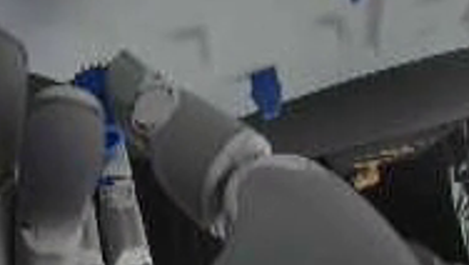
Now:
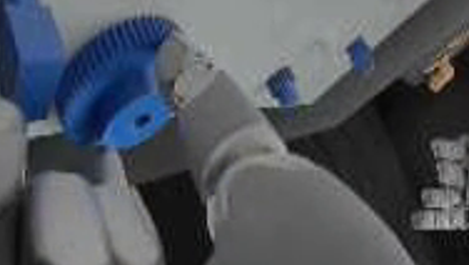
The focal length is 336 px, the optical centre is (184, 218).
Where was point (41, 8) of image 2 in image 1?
moved
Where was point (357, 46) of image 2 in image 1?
[266, 79]
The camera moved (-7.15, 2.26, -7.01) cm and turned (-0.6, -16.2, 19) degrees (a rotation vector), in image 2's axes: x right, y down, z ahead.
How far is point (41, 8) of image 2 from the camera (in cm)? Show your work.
Same point in image 1: it moved, so can't triangulate
Depth ≈ 7.4 cm
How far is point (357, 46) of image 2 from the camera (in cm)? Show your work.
Same point in image 1: (266, 79)
Lens distortion: too large to triangulate
Depth ≈ 25.3 cm
